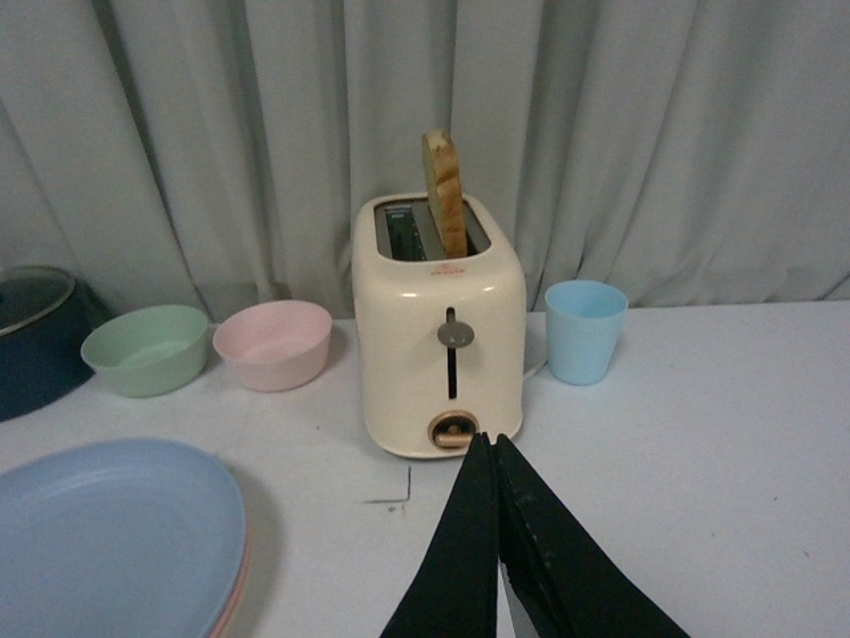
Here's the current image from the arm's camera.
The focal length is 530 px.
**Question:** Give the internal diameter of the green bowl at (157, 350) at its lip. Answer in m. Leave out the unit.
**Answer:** 0.11

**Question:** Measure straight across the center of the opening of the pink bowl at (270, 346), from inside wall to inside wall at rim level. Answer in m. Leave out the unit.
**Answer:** 0.11

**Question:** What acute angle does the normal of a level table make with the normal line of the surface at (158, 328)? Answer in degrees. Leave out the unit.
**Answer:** 66

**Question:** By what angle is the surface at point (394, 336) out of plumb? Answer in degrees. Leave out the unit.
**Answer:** 7

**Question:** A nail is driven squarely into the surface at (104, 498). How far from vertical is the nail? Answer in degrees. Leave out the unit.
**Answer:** 10

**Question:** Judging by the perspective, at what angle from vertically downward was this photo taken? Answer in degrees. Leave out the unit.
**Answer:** 60

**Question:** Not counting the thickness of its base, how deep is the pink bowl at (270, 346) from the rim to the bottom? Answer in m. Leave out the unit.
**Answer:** 0.04

